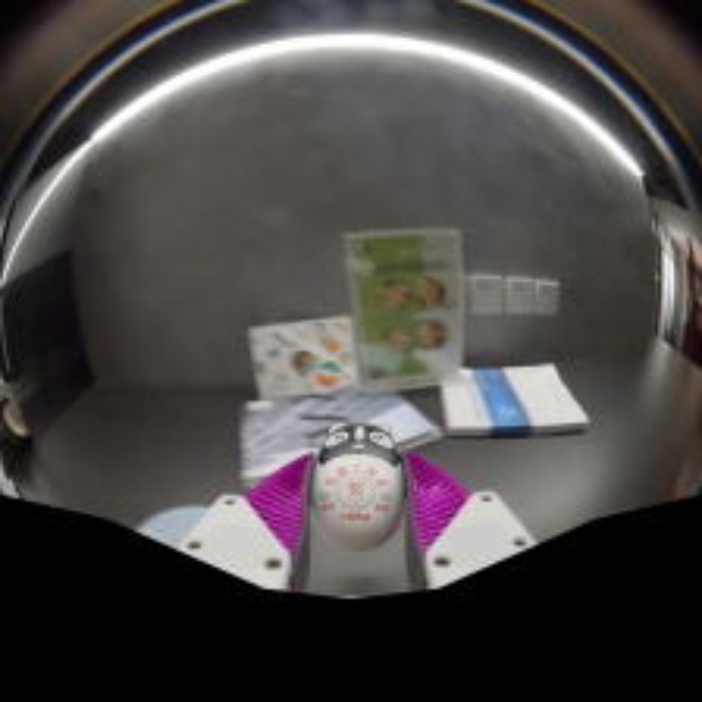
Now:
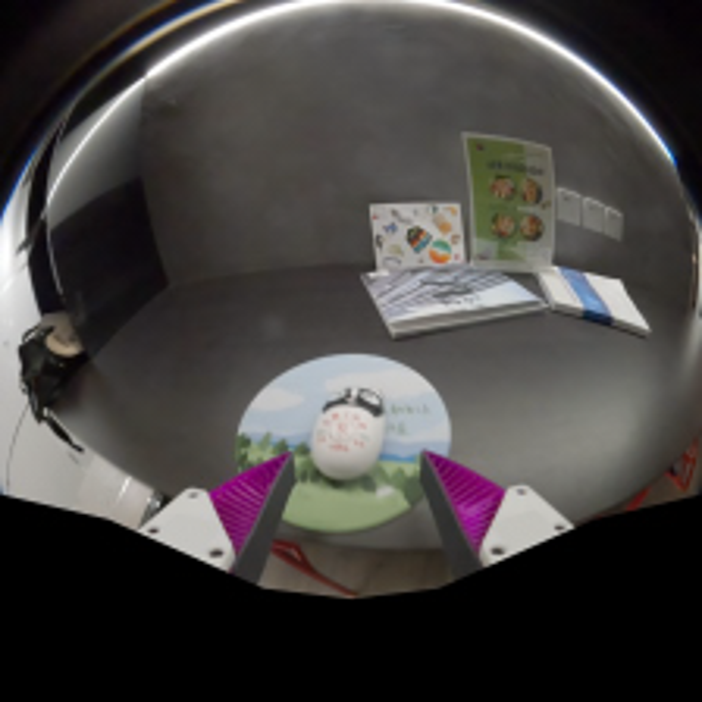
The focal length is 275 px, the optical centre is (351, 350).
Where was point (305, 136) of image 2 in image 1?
[195, 247]
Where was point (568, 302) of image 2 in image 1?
[471, 423]
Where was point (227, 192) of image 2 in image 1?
[132, 303]
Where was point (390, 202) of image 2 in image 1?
[273, 323]
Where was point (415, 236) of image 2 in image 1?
[300, 360]
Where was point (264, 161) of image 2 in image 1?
[161, 273]
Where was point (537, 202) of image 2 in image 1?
[439, 303]
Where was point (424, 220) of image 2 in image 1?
[310, 341]
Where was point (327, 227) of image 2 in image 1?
[218, 347]
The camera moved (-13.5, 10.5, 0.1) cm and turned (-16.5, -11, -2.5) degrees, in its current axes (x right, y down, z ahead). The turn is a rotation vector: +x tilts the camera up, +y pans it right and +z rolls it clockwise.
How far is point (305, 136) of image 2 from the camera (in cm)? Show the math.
Same point in image 1: (195, 247)
Lens distortion: too large to triangulate
Depth by eye: about 48.2 cm
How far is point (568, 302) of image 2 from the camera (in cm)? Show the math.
Same point in image 1: (471, 423)
Lens distortion: too large to triangulate
Depth by eye: about 38.4 cm
